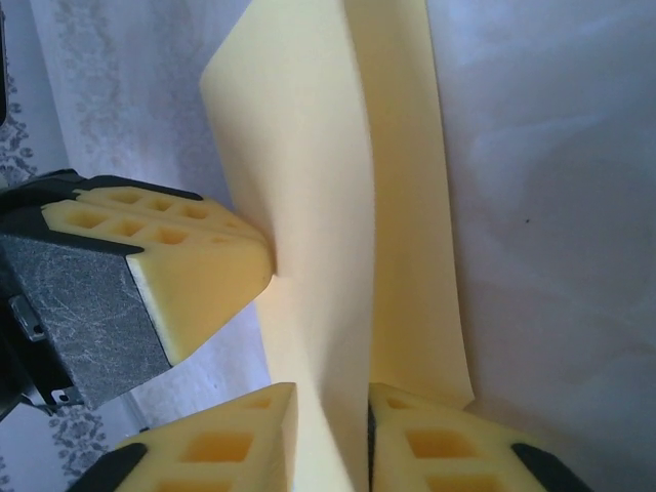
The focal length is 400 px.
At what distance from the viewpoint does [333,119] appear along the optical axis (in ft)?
0.293

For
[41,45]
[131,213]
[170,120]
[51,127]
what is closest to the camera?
[131,213]

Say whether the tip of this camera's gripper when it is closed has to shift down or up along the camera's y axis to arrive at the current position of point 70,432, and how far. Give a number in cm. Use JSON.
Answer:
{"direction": "down", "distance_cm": 25.9}

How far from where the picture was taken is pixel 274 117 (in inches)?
4.47

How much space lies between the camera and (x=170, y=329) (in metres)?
0.108

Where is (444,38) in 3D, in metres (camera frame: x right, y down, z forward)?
(0.022, -0.039, 0.074)

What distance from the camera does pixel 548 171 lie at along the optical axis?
0.213ft

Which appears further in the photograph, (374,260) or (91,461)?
(91,461)

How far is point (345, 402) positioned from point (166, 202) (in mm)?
90

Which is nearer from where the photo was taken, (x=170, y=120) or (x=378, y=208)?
(x=378, y=208)

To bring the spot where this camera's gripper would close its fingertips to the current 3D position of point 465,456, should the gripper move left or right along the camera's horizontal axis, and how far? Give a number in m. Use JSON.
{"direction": "right", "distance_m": 0.022}

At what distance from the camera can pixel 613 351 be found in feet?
0.208

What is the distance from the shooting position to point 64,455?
0.646m

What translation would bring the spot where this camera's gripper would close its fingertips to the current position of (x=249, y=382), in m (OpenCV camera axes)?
(-0.038, 0.028, 0.098)

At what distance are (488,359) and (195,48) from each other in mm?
153

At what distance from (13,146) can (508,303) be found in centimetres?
67.3

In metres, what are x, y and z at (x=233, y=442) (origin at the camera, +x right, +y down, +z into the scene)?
(-0.017, 0.034, 0.070)

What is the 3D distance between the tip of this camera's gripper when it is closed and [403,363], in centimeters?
1.9

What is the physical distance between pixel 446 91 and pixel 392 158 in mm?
16

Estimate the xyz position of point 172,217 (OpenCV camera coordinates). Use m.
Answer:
(-0.048, -0.010, 0.125)

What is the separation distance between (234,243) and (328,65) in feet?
0.185

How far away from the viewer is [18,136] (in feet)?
1.780

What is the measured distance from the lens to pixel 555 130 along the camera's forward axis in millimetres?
63

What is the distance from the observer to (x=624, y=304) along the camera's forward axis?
2.39 inches

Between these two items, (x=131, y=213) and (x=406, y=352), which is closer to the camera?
(x=406, y=352)

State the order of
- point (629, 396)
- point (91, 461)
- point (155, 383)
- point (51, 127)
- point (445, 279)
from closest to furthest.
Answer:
point (629, 396), point (445, 279), point (155, 383), point (51, 127), point (91, 461)

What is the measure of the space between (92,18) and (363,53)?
28.3 cm
